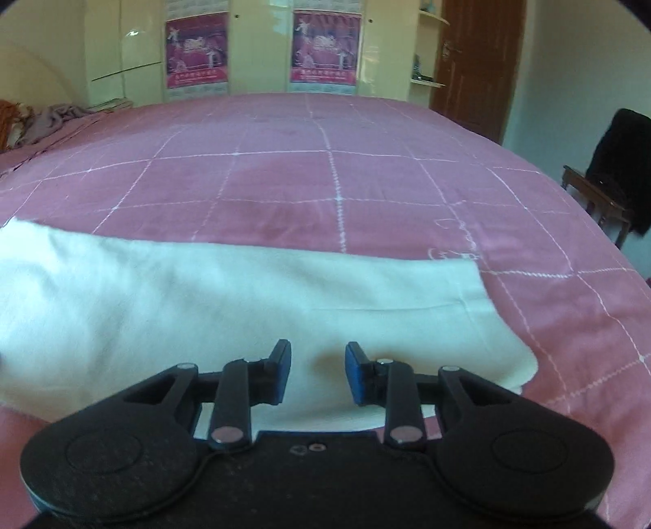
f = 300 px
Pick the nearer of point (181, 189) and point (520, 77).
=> point (181, 189)
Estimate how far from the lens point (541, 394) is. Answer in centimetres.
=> 16.2
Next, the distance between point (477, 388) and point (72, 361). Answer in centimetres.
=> 26.1
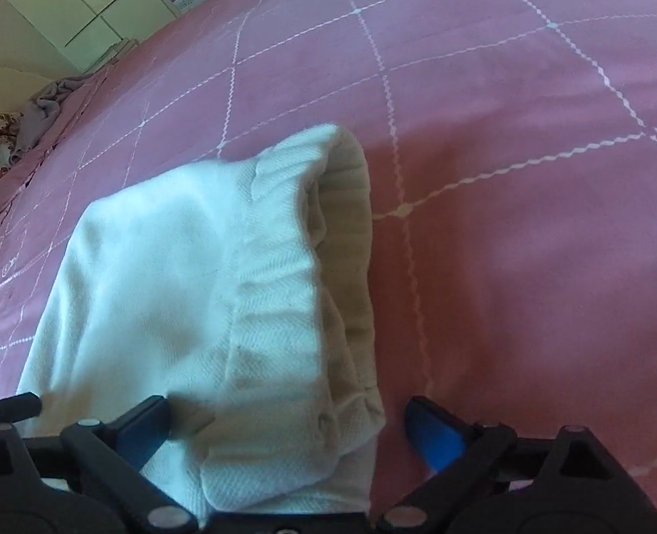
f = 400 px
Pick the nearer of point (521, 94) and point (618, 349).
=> point (618, 349)
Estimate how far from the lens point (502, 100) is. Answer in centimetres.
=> 21.9
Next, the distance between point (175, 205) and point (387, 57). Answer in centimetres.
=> 21.0
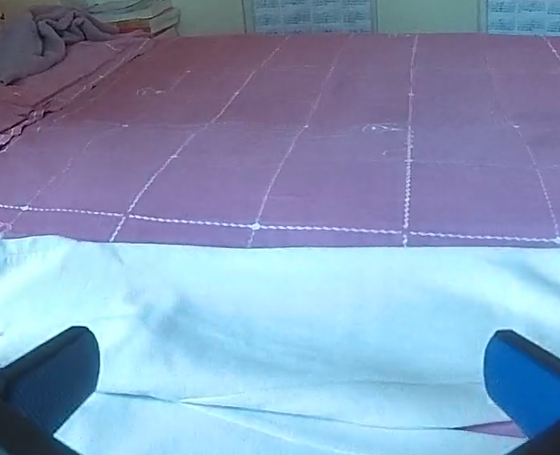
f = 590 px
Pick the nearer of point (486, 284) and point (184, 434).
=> point (184, 434)
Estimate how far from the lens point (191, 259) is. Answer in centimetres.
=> 55.5
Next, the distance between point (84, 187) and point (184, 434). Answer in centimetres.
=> 47.3
